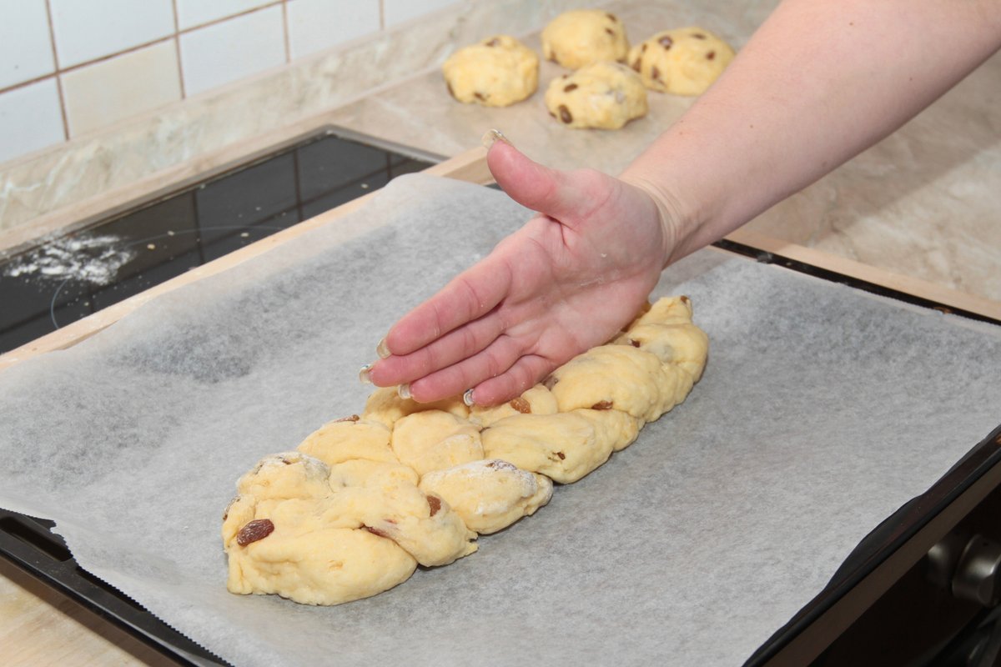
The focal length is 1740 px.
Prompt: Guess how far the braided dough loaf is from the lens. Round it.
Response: 101cm

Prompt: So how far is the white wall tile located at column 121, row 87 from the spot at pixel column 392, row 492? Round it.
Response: 59cm

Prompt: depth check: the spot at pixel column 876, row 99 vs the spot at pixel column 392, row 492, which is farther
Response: the spot at pixel column 876, row 99

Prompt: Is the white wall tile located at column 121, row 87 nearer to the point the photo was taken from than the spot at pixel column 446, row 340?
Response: no

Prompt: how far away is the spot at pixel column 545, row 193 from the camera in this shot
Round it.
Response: 103cm

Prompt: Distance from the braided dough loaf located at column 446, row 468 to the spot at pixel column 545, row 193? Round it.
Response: 17cm

